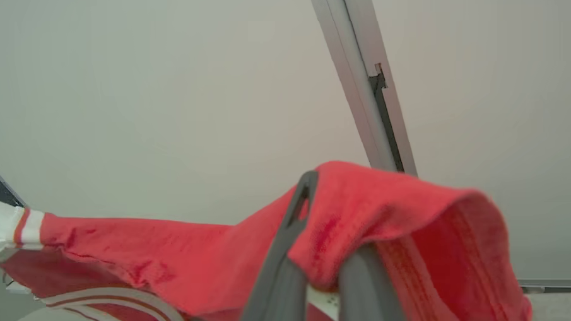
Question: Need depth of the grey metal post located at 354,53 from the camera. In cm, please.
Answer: That's 38.0 centimeters.

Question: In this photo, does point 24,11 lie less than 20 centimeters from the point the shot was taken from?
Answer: Nope.

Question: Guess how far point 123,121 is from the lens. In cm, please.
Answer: Approximately 56.6 centimeters.

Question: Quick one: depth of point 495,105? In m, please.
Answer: Close to 0.344 meters.

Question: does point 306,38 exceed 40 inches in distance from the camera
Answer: Nope.

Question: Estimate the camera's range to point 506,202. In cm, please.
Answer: Depth: 39.7 centimeters.

